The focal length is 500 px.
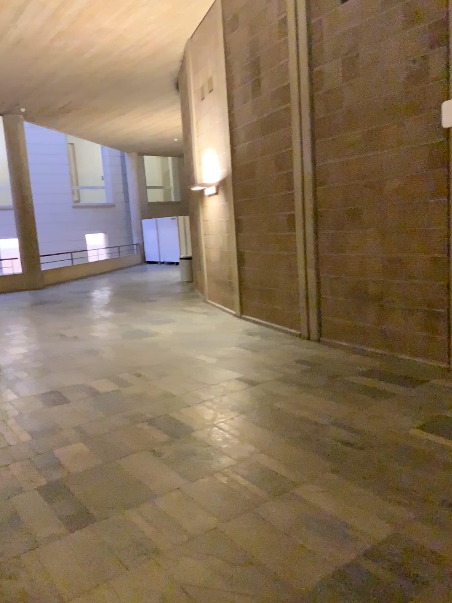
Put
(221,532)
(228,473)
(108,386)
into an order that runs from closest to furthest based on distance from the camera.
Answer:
(221,532)
(228,473)
(108,386)

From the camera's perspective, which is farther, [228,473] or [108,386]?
[108,386]

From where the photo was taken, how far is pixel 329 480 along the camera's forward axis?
2824 millimetres

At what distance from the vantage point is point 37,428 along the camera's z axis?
12.6 feet

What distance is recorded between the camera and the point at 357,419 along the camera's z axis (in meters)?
3.63

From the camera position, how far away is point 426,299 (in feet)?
15.4

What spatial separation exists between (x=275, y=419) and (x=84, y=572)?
6.10 feet

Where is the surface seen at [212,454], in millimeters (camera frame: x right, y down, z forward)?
(-85, 1034, 3238)

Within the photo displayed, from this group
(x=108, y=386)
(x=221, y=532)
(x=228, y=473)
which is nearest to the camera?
(x=221, y=532)

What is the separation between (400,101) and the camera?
183 inches

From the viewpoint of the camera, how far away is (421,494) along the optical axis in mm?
2627

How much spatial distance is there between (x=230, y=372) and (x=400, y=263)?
6.47ft

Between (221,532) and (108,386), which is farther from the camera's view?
(108,386)

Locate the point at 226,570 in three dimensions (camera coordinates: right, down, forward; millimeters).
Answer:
(4, 1190, 2164)

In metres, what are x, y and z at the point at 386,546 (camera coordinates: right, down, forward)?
(0.72, 1.13, 2.24)

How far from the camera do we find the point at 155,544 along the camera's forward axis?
2.36 metres

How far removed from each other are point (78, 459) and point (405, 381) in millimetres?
2761

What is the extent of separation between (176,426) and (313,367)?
5.76ft

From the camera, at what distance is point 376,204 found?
4.99 meters

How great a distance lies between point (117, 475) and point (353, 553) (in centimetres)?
146

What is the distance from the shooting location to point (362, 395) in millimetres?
4090

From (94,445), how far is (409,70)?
415 cm
